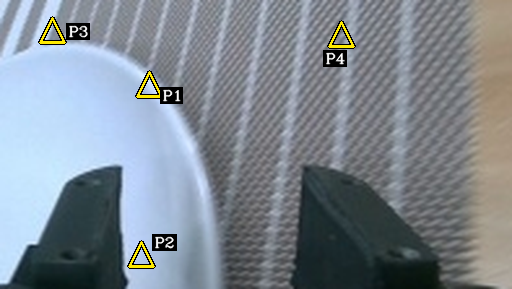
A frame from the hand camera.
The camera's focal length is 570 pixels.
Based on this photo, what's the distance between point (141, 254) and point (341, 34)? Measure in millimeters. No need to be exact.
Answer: 70 mm.
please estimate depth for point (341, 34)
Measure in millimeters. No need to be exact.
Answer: 138 mm.
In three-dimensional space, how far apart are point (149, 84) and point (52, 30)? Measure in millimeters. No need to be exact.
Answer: 101 mm.
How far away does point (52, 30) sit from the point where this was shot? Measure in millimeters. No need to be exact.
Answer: 216 mm.
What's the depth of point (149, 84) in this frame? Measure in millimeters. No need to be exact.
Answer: 137 mm.
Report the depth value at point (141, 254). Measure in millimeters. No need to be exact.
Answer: 131 mm.
